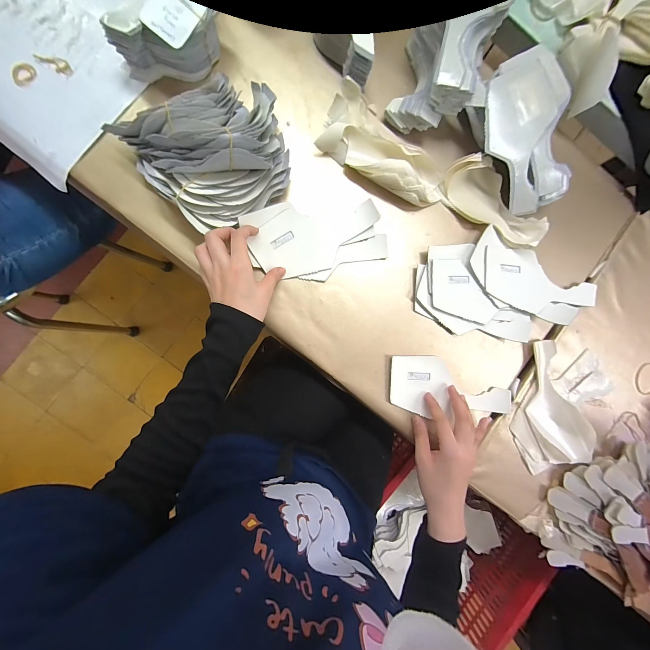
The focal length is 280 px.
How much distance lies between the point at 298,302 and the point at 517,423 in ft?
1.21

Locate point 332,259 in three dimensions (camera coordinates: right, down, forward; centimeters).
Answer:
(1.0, -9.2, 39.4)

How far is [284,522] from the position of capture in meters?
0.25

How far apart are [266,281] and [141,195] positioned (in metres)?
0.21

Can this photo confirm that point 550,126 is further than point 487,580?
No

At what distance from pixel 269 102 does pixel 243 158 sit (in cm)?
10.0

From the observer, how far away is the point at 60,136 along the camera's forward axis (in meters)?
0.36

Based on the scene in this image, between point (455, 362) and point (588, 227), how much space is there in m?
0.33

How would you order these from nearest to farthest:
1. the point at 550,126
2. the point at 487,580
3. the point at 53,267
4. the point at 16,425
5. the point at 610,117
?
the point at 550,126
the point at 610,117
the point at 53,267
the point at 487,580
the point at 16,425

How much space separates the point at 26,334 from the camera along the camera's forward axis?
103.0 centimetres

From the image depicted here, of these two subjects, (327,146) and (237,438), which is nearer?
(327,146)

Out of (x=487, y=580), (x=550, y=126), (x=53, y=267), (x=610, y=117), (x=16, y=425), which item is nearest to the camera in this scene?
(x=550, y=126)

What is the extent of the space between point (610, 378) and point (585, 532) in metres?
0.23

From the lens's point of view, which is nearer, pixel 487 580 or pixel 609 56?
pixel 609 56

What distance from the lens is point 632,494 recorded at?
0.39 m

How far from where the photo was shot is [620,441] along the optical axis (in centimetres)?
42.7

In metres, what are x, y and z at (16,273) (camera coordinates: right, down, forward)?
(-0.540, -0.090, 0.487)

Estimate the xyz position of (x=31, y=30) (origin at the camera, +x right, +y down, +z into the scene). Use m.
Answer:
(-0.368, -0.369, 0.348)

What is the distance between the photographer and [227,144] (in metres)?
0.30

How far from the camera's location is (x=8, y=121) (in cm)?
34.9

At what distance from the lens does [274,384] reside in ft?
1.53

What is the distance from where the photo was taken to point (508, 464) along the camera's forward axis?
413 mm

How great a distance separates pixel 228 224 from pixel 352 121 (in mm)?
224
